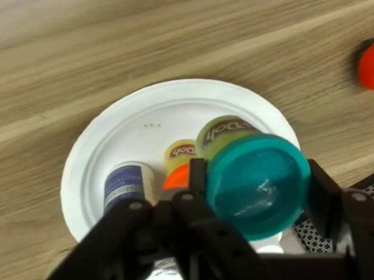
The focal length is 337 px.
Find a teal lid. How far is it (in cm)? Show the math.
Pixel: (258, 191)
Endpoints: (220, 151), (299, 215)
Apparent size = √((299 - 220)² + (215 - 151)²) = 102 px
True size ≈ 4.8 cm
Depth = focal length × true size / apparent size = 337 × 4.8 / 102 = 15.9 cm
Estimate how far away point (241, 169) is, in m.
0.16
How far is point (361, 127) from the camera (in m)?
0.33
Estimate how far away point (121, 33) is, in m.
0.25
